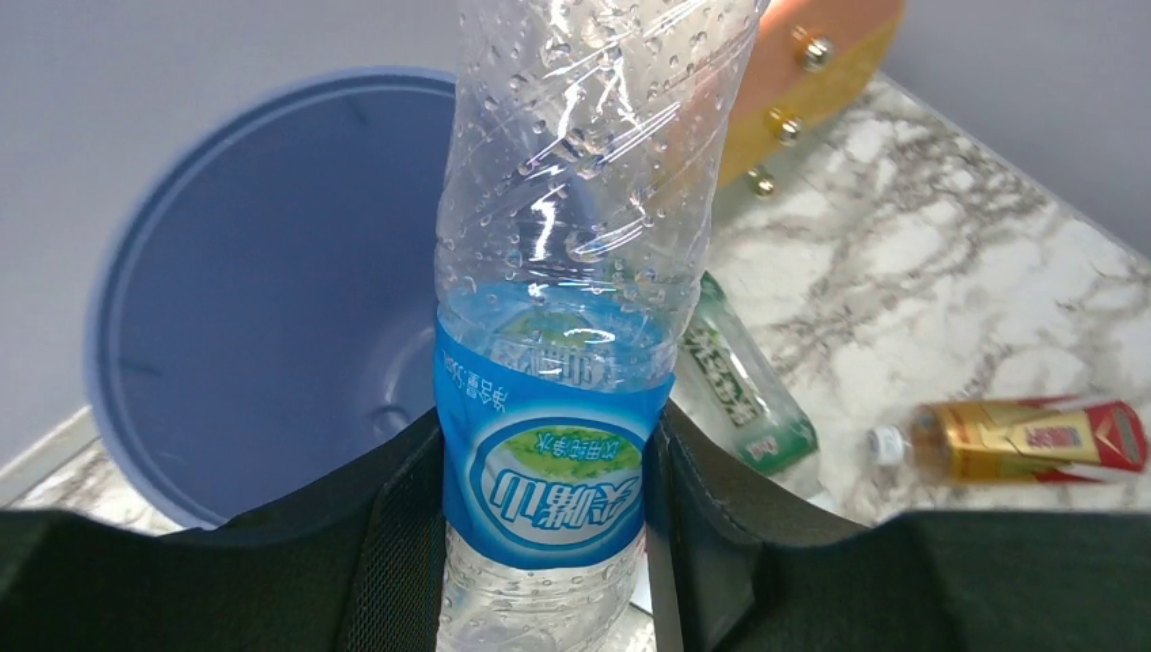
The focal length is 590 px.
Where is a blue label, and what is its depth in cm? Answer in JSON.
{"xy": [544, 438], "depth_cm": 10.9}
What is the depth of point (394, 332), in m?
0.51
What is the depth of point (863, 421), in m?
0.51
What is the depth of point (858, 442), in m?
0.50
